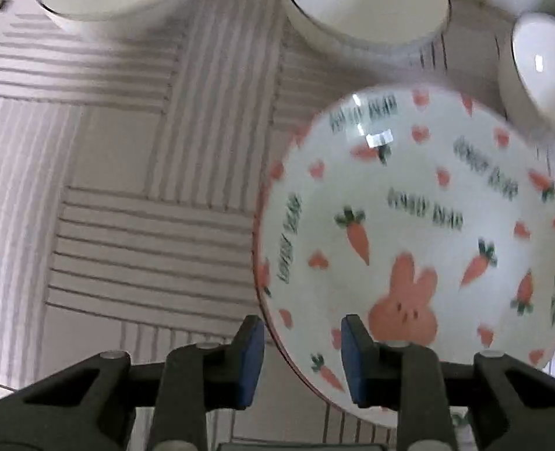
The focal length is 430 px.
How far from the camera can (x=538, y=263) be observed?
0.231 meters

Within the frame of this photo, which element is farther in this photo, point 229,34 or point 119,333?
point 229,34

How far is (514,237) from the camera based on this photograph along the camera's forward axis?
242mm

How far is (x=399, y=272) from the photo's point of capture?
9.69 inches

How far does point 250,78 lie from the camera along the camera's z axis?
0.276 m

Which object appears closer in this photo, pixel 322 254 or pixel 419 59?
pixel 322 254

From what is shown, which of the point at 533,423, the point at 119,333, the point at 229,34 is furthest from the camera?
the point at 229,34

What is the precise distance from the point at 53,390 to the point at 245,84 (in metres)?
0.236

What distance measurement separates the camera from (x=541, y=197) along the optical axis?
231 mm

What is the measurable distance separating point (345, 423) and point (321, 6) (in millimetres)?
264

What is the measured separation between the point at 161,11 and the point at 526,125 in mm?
258

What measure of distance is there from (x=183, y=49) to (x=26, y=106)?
0.117 metres

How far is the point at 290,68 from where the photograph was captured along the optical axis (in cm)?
28.1

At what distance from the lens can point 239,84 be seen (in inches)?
10.79

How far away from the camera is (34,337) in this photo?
21.9 centimetres

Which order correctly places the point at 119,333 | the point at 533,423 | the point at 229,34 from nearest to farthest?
the point at 533,423
the point at 119,333
the point at 229,34

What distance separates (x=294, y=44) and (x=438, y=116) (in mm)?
114

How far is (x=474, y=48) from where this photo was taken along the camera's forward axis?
308mm

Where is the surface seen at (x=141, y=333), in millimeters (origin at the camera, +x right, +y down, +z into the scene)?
(-76, 59, 228)

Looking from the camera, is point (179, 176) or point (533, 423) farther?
point (179, 176)

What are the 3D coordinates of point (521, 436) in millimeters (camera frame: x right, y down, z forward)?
(40, 35, 58)

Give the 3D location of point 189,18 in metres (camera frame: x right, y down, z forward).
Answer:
(-0.064, -0.148, 0.283)

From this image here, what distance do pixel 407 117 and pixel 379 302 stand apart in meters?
0.108
